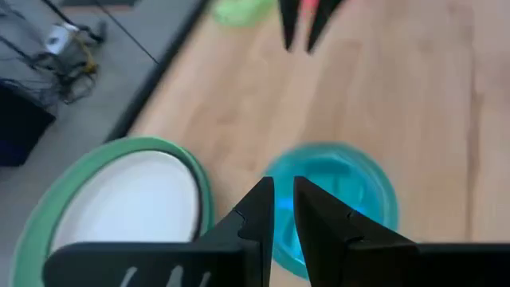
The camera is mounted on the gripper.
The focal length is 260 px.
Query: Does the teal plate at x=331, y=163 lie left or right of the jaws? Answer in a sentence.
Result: Horizontally, the teal plate at x=331, y=163 is offset from the gripper to the right.
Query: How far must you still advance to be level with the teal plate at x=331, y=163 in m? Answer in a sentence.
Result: Looking down the gripper's axis, the fingertips are behind the teal plate at x=331, y=163 by 0.21 m.
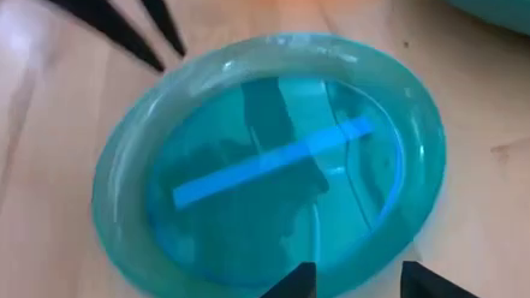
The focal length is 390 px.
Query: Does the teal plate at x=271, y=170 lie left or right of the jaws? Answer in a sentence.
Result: Horizontally, the teal plate at x=271, y=170 is offset from the gripper to the left.
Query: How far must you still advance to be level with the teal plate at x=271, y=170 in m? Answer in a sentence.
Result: Looking down the gripper's axis, the fingertips are behind the teal plate at x=271, y=170 by 0.08 m.
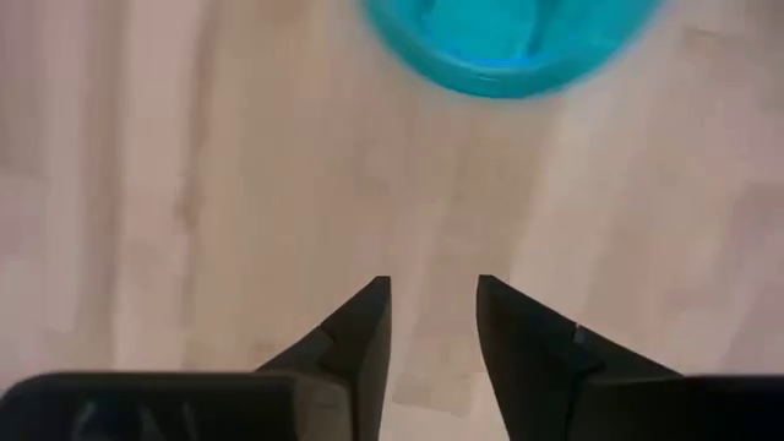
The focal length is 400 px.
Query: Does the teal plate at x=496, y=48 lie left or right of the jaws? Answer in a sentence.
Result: Horizontally, the teal plate at x=496, y=48 is offset from the gripper to the right.
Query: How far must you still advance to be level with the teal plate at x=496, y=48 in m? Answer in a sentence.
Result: Looking down the gripper's axis, the fingertips are behind the teal plate at x=496, y=48 by 0.12 m.
